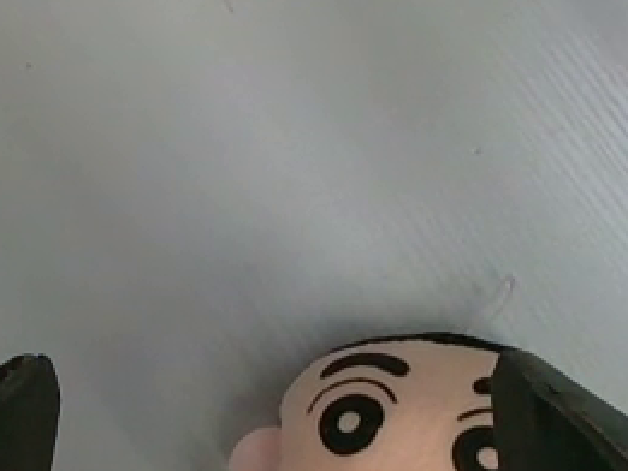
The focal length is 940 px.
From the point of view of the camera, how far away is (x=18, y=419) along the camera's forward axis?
12.5cm

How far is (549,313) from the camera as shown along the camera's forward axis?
0.385m

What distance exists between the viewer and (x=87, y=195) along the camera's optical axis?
376 millimetres

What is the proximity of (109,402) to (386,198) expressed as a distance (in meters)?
0.138

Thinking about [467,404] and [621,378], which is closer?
[467,404]

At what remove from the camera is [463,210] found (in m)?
0.385

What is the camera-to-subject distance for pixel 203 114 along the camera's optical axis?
1.249 ft

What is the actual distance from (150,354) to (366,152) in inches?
4.70

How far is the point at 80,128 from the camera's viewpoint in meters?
0.377

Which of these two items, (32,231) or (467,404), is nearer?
(467,404)

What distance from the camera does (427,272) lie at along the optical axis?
38.3 centimetres

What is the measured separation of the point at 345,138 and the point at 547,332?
11.4 cm

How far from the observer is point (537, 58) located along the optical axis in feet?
1.282

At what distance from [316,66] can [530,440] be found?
27.6 centimetres

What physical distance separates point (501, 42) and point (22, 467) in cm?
30.7

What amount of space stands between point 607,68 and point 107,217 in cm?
21.3

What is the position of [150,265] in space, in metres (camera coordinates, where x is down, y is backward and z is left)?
(0.012, -0.376, 0.066)

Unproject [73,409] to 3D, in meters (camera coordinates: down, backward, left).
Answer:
(0.070, -0.371, 0.097)

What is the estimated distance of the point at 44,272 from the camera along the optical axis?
1.224ft

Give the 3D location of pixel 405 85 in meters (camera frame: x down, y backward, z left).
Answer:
(-0.061, -0.387, -0.037)

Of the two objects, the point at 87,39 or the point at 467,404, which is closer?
the point at 467,404
